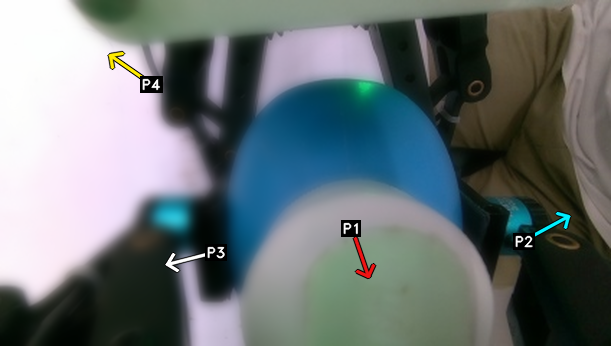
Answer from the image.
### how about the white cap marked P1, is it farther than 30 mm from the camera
yes

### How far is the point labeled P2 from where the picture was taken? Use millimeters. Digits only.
390

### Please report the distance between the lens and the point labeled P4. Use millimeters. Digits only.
303

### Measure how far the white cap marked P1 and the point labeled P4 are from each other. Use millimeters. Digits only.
345

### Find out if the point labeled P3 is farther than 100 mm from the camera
no

